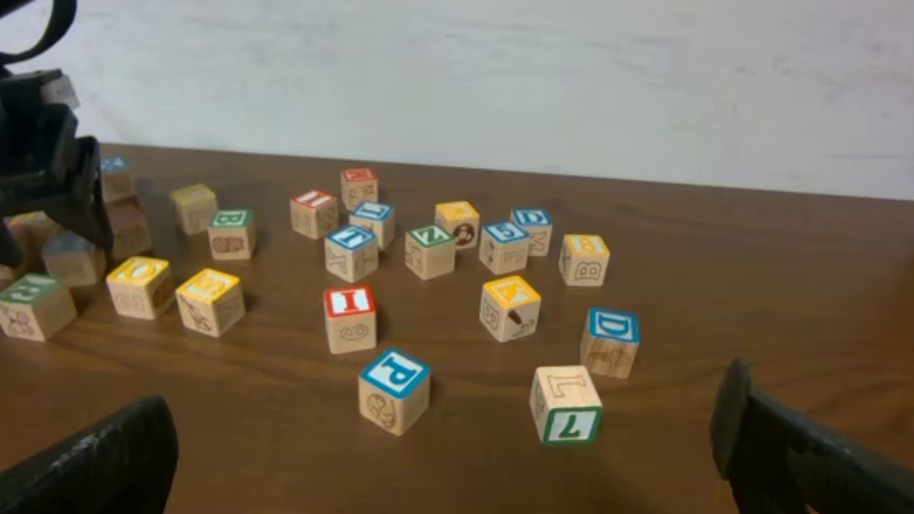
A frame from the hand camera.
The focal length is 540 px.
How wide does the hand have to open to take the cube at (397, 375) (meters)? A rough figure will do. Maybe 0.04 meters.
